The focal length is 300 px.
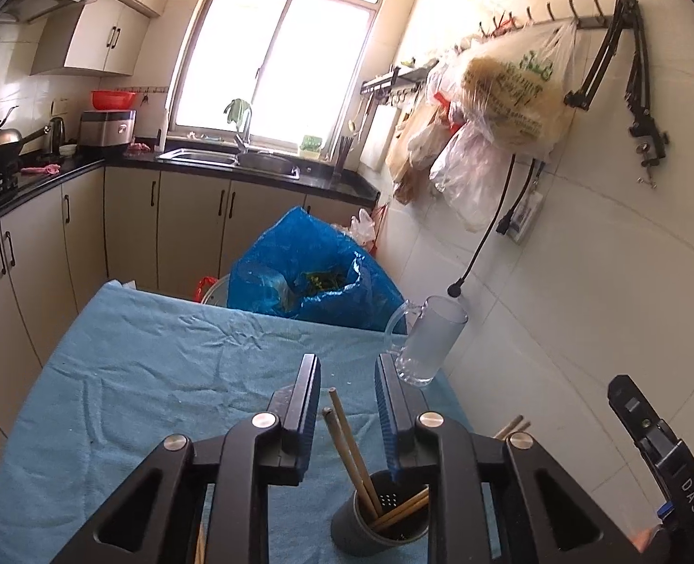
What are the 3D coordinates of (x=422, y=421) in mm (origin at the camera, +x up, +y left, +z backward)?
(-39, -21, -75)

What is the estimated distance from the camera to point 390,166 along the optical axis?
1.078m

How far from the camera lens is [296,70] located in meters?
1.543

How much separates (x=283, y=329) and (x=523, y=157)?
630mm

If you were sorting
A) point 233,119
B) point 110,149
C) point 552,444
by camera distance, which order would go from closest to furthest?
1. point 552,444
2. point 110,149
3. point 233,119

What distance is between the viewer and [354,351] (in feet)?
1.790

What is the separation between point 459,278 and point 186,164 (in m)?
1.270

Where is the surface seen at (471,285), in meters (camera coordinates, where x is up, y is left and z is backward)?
(-0.007, -0.307, -0.688)

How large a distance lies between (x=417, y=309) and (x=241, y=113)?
5.009ft

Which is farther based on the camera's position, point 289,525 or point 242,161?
point 242,161

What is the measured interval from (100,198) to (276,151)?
110.2cm

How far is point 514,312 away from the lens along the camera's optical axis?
0.540m

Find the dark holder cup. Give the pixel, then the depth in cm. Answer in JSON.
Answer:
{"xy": [375, 519], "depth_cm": 22.7}

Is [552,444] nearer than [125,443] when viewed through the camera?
No

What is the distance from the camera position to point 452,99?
1.673 feet

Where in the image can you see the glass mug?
(428,345)

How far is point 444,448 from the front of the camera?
0.064 metres

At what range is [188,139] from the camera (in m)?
1.531

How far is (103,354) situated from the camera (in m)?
0.330

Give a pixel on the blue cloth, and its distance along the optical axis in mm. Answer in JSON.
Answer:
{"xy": [157, 360], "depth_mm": 373}
